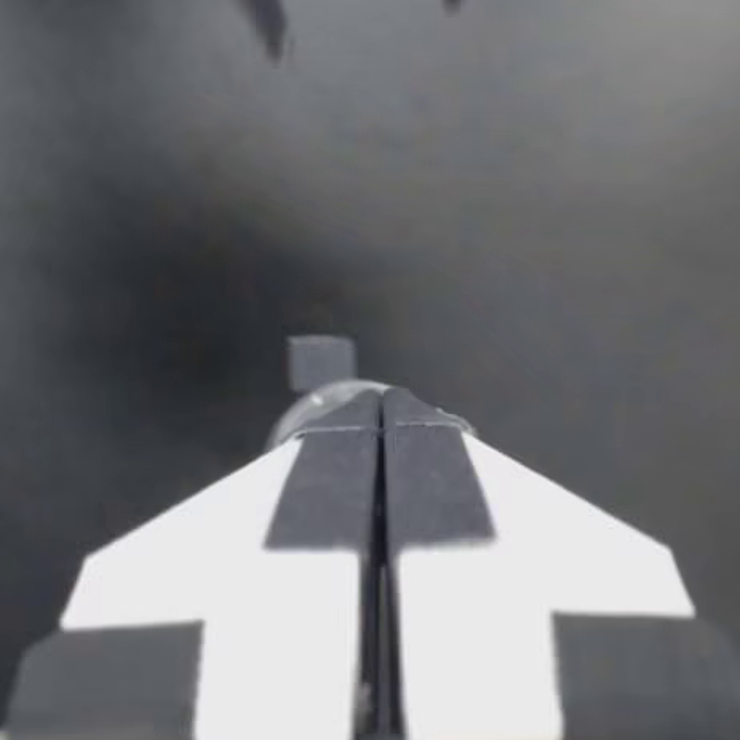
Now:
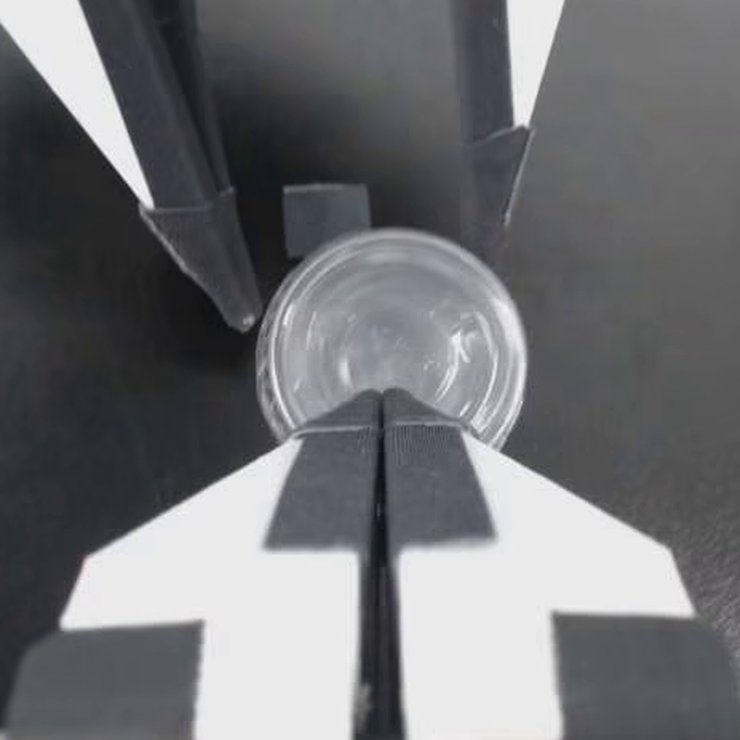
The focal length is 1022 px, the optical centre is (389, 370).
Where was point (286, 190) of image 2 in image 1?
[292, 341]
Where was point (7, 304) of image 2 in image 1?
[85, 422]
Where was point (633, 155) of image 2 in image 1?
[544, 320]
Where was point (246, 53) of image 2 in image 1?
[260, 242]
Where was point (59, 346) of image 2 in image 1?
[123, 453]
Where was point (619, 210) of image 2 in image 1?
[533, 360]
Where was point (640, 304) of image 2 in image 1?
[547, 429]
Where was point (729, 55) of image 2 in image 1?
[618, 245]
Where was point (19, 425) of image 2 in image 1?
[93, 510]
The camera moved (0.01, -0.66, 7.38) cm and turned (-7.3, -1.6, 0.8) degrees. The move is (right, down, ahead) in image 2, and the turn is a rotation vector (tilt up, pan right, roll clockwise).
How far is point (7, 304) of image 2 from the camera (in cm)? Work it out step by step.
Match in image 1: (85, 422)
Lens distortion: small
Without the rotation = (85, 422) rotated by (7.3, 1.6, -0.8) degrees = (115, 296)
Parallax in x = 115 - 7 = 108 px
Pixels from centre = 115 - 389 = -274 px
Depth = (focal length * move right - pixels from centre * move ahead) / parallax = (1022 * 0.01 - (-274) * 7.38) / 108 = (10.22 - (-2022.12)) / 108 = 2032.34 / 108 = 18.8 cm
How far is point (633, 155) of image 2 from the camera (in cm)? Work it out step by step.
Match in image 1: (544, 320)
Lens distortion: small
Without the rotation = (544, 320) rotated by (7.3, 1.6, -0.8) degrees = (574, 185)
Parallax in x = 574 - 633 = -59 px
Pixels from centre = 574 - 389 = 185 px
Depth = (focal length * move right - pixels from centre * move ahead) / parallax = (1022 * 0.01 - 185 * 7.38) / (-59) = (10.22 - 1365.3) / (-59) = -1355.08 / (-59) = 23.0 cm
